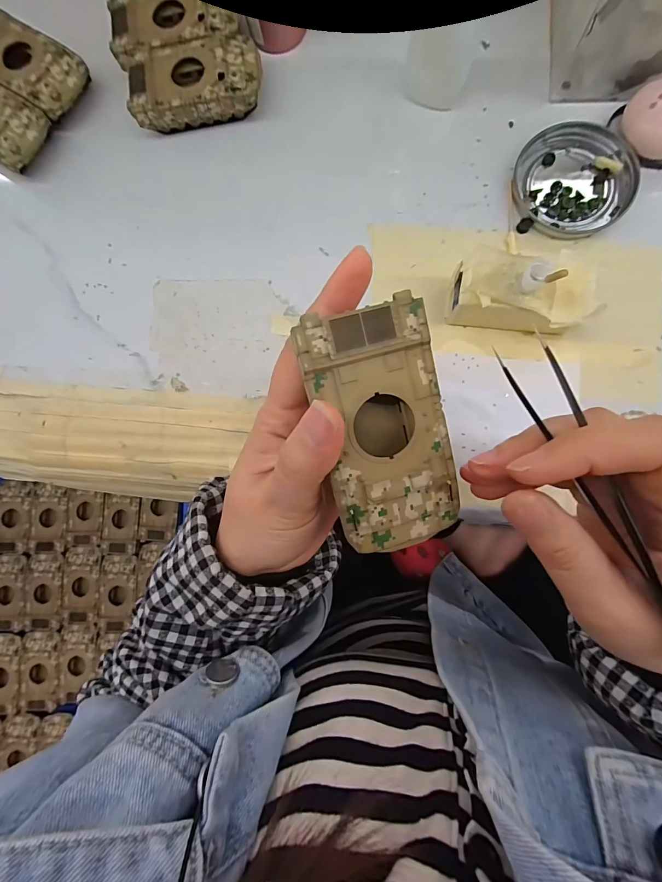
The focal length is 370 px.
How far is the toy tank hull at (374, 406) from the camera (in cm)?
15.3
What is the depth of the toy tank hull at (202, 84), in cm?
28.1
